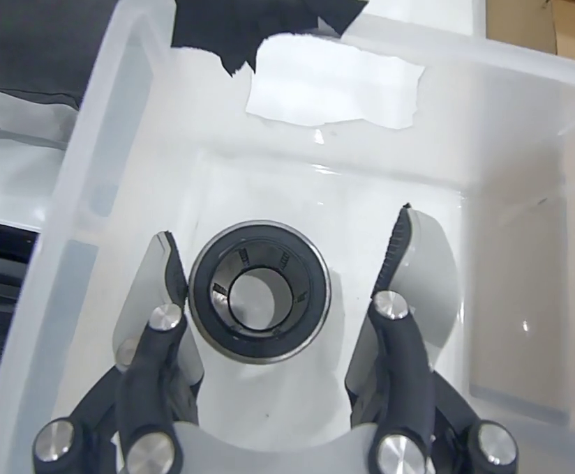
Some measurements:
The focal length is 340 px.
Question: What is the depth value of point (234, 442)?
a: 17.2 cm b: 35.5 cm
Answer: a: 17.2 cm

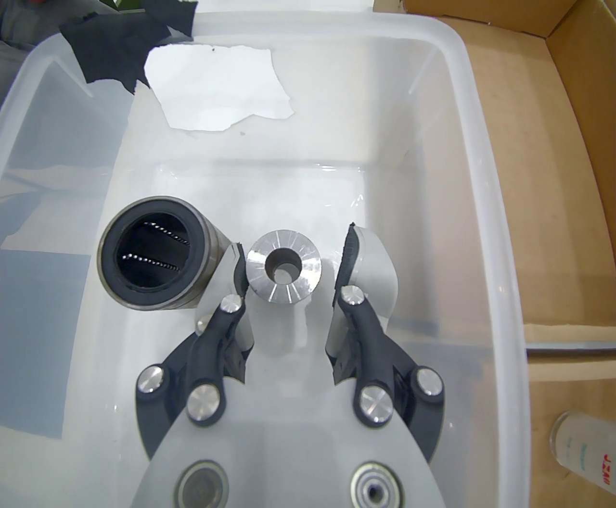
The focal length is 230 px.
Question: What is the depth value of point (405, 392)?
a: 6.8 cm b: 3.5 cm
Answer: a: 6.8 cm

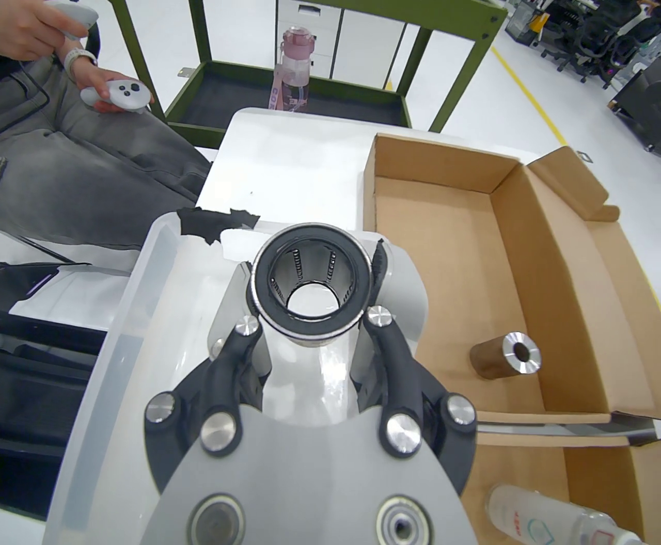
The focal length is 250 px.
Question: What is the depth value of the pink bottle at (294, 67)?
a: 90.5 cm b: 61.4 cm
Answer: b: 61.4 cm

